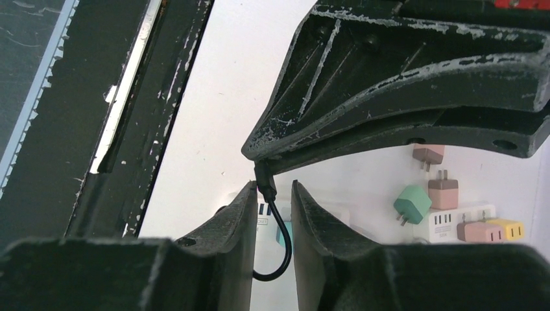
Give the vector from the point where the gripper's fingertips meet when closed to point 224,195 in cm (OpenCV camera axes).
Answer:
(-6.2, 3.2, 18.6)

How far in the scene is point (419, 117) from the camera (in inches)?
4.55

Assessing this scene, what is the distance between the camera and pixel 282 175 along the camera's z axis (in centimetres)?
36.3

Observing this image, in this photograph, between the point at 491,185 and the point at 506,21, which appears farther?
the point at 491,185

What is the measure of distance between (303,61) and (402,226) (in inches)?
14.90

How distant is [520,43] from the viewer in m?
0.076

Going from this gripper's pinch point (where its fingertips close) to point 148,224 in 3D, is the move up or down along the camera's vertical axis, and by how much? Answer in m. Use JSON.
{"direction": "down", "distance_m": 0.058}

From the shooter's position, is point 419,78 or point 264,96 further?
point 264,96

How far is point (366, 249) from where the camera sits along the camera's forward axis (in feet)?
0.223

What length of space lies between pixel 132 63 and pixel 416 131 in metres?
0.296

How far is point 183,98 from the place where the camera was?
32.1cm

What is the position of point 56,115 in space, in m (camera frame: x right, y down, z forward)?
(-0.217, -0.039, 0.272)

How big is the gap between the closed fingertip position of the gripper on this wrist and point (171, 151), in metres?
0.204

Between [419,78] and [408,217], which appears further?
[408,217]

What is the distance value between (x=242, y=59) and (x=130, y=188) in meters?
0.200

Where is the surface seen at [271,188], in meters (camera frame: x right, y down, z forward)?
(-0.003, 0.017, 0.144)

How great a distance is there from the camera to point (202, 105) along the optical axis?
1.078ft

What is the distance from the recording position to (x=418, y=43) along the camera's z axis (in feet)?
0.327

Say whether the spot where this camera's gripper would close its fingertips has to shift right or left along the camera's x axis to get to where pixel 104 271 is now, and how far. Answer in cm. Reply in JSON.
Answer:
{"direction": "left", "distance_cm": 1.8}

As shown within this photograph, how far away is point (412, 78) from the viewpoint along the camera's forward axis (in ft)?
0.302

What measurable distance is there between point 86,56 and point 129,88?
1.92 inches

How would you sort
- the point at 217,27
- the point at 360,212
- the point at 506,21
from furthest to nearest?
1. the point at 360,212
2. the point at 217,27
3. the point at 506,21

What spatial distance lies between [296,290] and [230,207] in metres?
0.305

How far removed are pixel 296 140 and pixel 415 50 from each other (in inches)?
2.33

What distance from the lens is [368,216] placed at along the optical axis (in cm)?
41.1

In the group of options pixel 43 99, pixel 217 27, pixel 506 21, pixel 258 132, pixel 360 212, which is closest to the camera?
pixel 506 21

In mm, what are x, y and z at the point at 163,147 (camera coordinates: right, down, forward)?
(-127, -9, 311)
